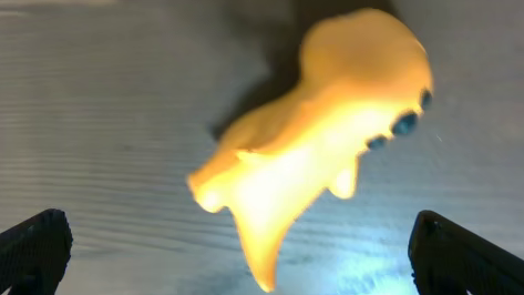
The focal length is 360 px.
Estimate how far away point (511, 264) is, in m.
0.07
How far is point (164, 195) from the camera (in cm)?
25.5
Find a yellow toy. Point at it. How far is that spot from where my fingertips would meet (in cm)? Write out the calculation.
Where the fingertips would meet: pixel (229, 230), depth ≈ 9.5 cm
Yellow toy: pixel (293, 145), depth ≈ 16.1 cm
Forward = object depth - fingertip depth = 16.1 - 9.5 = 6.6 cm
Right of the fingertips ≈ 2.8 cm
Down from the fingertips ≈ -1.4 cm
Straight-line distance = √(forward² + right² + down²) = √(6.6² + 2.8² + (-1.4)²) = 7.3 cm
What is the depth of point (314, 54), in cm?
17.5
